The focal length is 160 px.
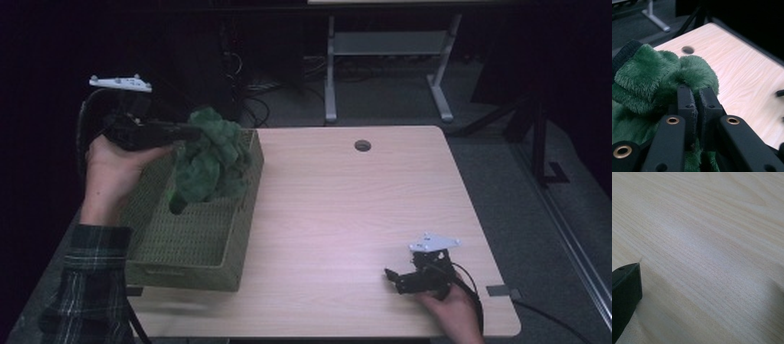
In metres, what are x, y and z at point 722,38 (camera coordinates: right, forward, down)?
(0.107, 0.704, -0.210)

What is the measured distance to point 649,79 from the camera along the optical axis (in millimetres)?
118

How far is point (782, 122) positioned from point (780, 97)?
99 millimetres

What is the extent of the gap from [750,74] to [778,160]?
1.872 feet

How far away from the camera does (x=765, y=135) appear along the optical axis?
453 mm

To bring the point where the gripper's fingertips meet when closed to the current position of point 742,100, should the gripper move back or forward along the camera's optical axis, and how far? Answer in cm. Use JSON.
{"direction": "forward", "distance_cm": 39.9}

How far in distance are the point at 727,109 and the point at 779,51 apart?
1.305 meters

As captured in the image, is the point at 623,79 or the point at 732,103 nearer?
the point at 623,79

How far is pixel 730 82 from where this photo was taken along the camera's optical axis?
549 mm

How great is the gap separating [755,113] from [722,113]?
1.459 feet

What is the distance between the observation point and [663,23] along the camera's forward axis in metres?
1.789

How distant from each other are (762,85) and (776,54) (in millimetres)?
1158

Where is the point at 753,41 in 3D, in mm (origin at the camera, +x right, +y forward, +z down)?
(574, 1705, -462)

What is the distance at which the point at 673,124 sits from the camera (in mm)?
68

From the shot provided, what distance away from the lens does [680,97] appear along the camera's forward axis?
89 millimetres

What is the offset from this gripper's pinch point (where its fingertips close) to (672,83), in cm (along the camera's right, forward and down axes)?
(-1.5, 0.1, -0.9)

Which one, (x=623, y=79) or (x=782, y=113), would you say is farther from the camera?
(x=782, y=113)

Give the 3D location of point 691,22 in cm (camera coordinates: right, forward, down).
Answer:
(-8.7, 189.7, -77.3)

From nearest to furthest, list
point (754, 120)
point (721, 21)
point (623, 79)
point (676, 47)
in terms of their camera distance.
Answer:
point (623, 79) < point (754, 120) < point (676, 47) < point (721, 21)

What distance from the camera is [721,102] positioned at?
0.488 metres

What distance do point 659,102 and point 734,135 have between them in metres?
0.074

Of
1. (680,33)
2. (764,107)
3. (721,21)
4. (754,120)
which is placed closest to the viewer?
(754,120)

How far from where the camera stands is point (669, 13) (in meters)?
2.058

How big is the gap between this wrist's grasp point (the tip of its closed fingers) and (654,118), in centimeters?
4.5

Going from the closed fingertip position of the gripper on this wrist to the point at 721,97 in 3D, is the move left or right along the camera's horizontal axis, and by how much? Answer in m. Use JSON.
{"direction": "right", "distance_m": 0.078}

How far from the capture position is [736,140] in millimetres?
62

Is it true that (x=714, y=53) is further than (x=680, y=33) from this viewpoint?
No
